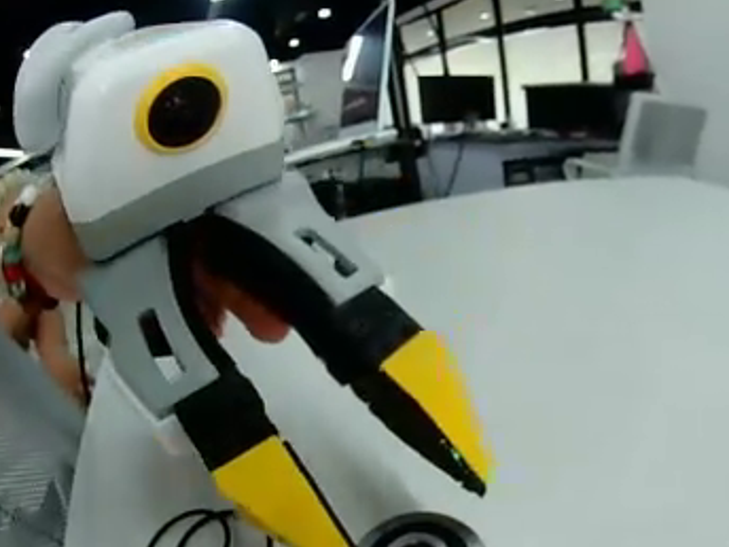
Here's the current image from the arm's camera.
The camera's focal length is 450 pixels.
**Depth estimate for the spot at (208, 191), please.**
14 cm

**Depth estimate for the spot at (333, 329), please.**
13 cm

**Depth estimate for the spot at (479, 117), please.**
274 cm

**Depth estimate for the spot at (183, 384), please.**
11 cm

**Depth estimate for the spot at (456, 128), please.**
273 cm

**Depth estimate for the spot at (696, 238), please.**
42 cm

